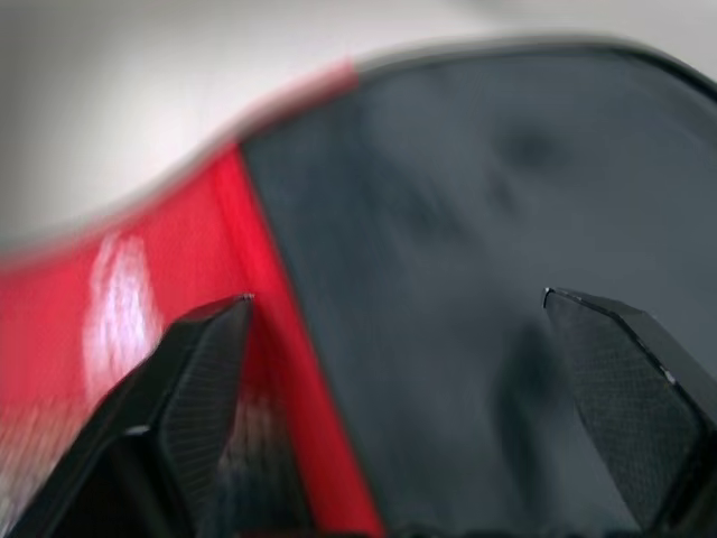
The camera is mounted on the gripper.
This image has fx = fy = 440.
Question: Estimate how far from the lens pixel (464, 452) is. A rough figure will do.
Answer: 10 centimeters.

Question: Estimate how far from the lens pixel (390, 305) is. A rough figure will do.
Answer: 11 centimeters.

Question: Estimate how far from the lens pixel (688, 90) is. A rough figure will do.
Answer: 16 centimeters.

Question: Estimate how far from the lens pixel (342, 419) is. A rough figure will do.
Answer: 10 centimeters.

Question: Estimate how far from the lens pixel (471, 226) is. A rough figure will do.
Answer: 13 centimeters.

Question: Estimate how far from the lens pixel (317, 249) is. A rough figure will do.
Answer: 12 centimeters.

